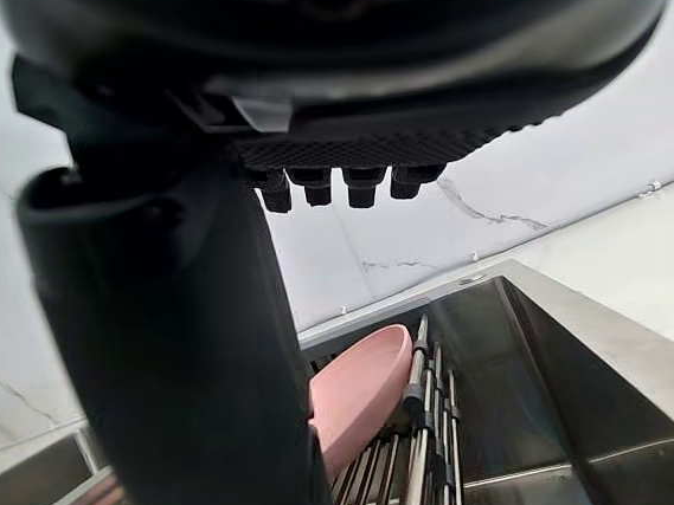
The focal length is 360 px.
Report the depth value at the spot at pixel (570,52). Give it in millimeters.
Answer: 48 mm
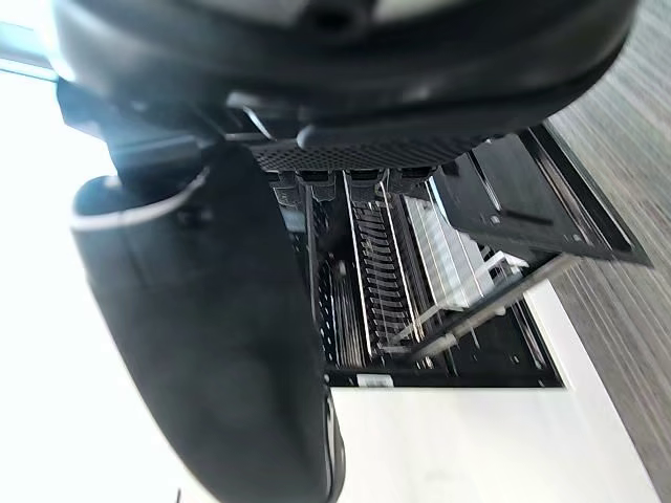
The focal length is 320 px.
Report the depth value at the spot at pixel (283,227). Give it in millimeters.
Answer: 65 mm
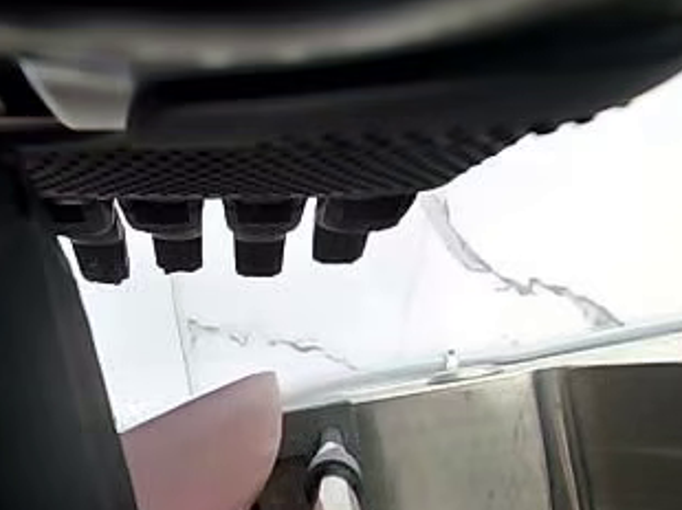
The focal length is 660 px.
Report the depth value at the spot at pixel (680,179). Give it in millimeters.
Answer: 403 mm
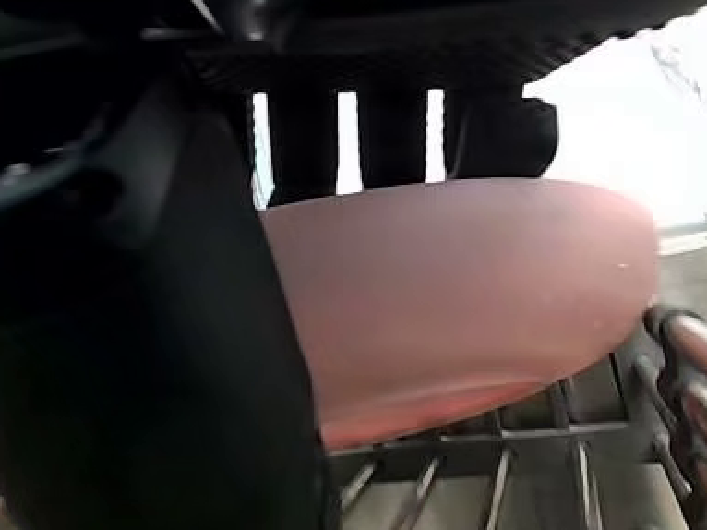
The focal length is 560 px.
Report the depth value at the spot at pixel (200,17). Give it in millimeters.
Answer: 54 mm
